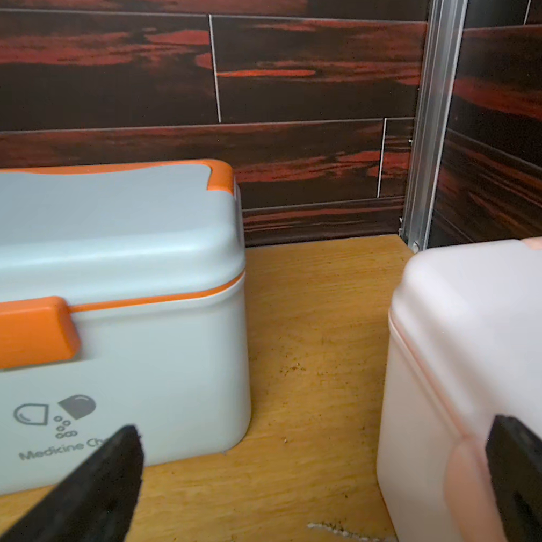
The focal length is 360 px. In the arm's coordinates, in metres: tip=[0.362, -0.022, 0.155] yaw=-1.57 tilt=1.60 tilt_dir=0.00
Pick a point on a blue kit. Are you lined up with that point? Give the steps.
Blue kit: pixel (12, 260)
Where the gripper would land if it went straight down: below the picture
Gap right in the picture ≈ -0.145 m
Gap up in the picture ≈ 0.085 m
Picture right, in the arm's axes = (cos(yaw), sin(yaw)) = (cos(-1.57), sin(-1.57)) = (0.001, -1.000)
Picture up, in the arm's axes = (-sin(yaw), cos(yaw)) = (1.000, 0.001)
Move = gap right × picture right + gap up × picture up = -0.145 × (0.001, -1.000) + 0.085 × (1.000, 0.001) = (0.085, 0.145) m
Target = tip + move = (0.362, -0.022) + (0.085, 0.145) = (0.447, 0.123) m
Length of the move = √(0.085² + 0.145²) = 0.168 m
Lined up (within 0.02 m)? 0.168 ≥ 0.02, so no
